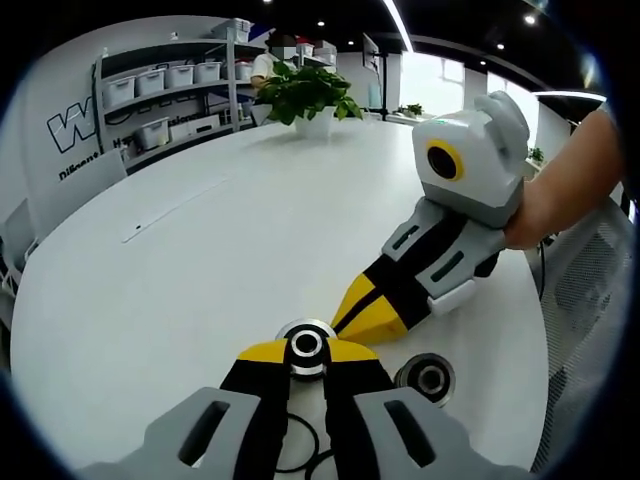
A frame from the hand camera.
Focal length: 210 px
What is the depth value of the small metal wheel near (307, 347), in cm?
12.7 cm

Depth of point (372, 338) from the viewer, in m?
0.128 m

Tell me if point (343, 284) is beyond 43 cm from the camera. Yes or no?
no

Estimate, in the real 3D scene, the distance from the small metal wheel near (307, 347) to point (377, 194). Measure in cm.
27.5 cm

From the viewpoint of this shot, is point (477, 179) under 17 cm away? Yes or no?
yes

